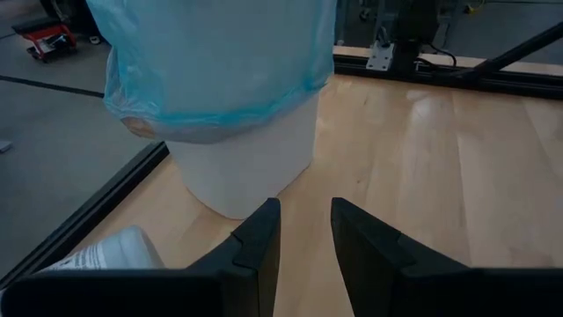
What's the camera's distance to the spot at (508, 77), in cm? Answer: about 61.4 centimeters
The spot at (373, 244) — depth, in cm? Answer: about 6.9 centimeters
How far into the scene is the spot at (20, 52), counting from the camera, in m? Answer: about 3.208 meters
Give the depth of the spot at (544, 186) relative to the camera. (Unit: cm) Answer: about 40.6 centimeters
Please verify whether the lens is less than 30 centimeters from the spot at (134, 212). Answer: nope
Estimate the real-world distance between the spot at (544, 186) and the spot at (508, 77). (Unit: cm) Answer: about 32.3 centimeters
